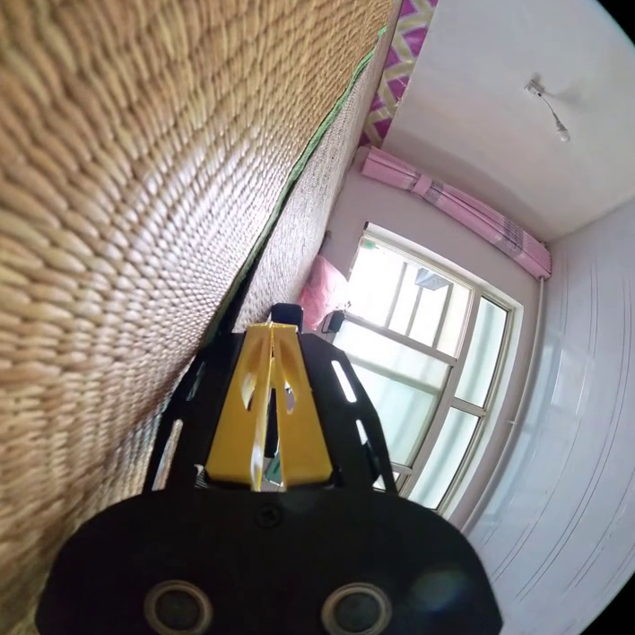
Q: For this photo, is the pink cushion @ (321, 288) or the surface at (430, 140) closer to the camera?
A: The nearer one is the pink cushion @ (321, 288).
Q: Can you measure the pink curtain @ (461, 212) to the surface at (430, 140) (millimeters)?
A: That's roughly 648 millimeters.
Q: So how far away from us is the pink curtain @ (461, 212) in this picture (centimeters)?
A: Somewhere near 191.8 centimeters.
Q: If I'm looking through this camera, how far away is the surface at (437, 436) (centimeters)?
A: That's 203.1 centimeters.
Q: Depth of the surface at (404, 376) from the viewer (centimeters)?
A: Around 208.9 centimeters.
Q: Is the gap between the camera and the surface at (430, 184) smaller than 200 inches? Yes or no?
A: Yes.
